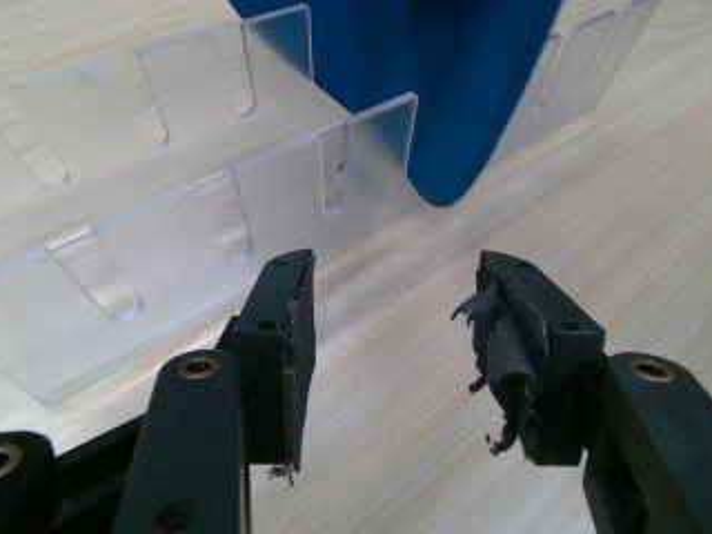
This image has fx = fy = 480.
| camera depth of the point at [18, 219] | 173 millimeters |
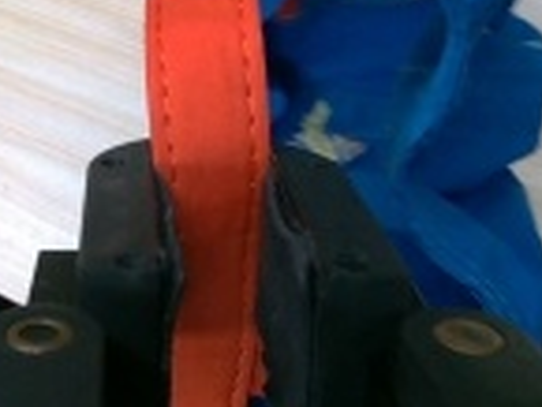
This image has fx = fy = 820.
| camera depth of the point at [28, 210] | 380 millimeters |
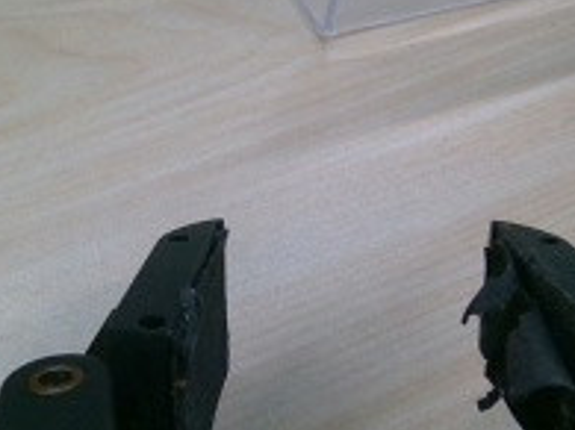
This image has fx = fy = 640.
| camera depth of the point at [325, 139] | 159 millimeters |
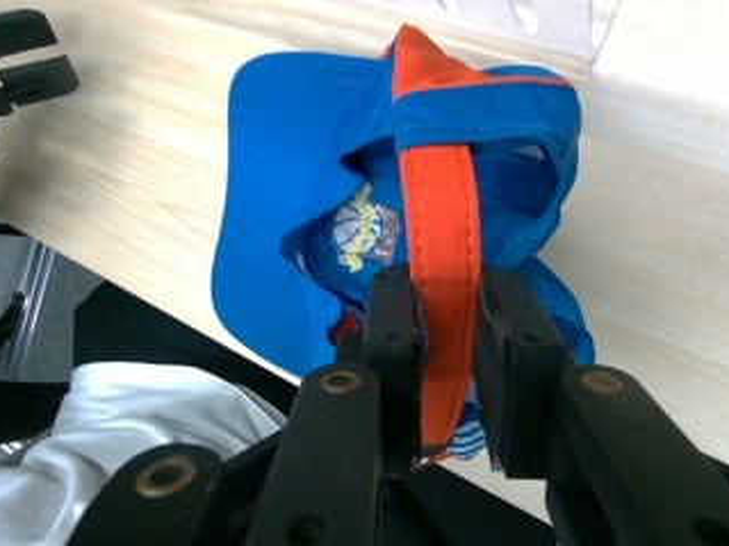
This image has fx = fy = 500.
| camera depth of the point at [244, 221] | 306 millimeters |
